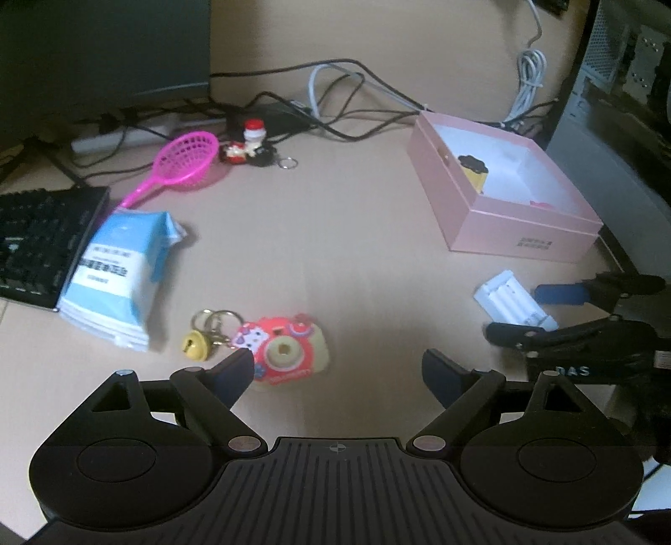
> Check whether the distance from the camera to point (198, 276) exceeds 36 centimetres. Answer yes or no.
No
> Check whether the distance from the camera to point (544, 185) exceeds 50 centimetres. Answer yes or no.
No
> Check whether the distance from the camera to point (526, 199) exceeds 10 centimetres. Answer yes or no.
Yes
> Check whether the distance from the camera to point (438, 24) exceeds 14 centimetres. Answer yes or no.
Yes
> Check whether the distance from the camera to point (440, 45) exceeds 20 centimetres. Answer yes or no.
Yes
